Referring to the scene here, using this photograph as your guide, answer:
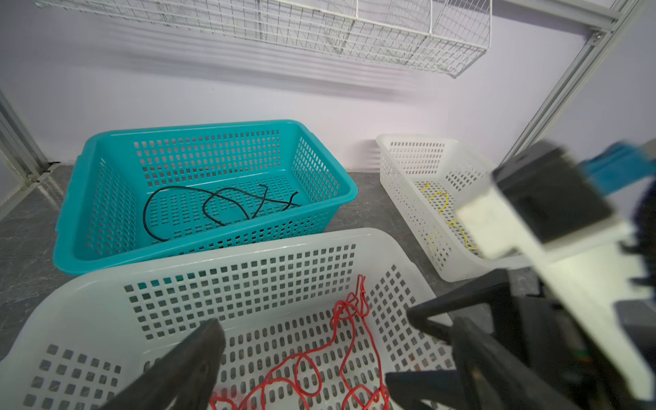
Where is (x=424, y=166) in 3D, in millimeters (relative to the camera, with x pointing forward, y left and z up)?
(609, -244, 88)

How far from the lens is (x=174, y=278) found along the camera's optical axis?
23.3 centimetres

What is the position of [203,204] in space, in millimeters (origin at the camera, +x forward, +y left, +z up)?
(423, 237, -5)

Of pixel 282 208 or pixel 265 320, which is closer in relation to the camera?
pixel 265 320

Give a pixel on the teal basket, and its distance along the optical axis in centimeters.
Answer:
(198, 128), 41.8 centimeters

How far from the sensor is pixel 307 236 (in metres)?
0.282

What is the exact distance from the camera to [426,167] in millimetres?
612

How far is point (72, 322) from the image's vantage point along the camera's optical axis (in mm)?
196

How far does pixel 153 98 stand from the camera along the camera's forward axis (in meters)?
0.438

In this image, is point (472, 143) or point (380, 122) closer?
point (380, 122)

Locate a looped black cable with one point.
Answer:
(144, 219)

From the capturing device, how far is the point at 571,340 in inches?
4.24

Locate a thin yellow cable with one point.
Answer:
[441,194]

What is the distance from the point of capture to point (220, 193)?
17.94 inches

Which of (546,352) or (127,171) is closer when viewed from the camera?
(546,352)

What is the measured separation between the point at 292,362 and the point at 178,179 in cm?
36.7

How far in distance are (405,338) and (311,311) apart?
0.126 m

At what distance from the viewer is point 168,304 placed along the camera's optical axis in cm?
24.5

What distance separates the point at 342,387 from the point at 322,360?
0.112ft

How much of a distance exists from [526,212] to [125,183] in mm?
505
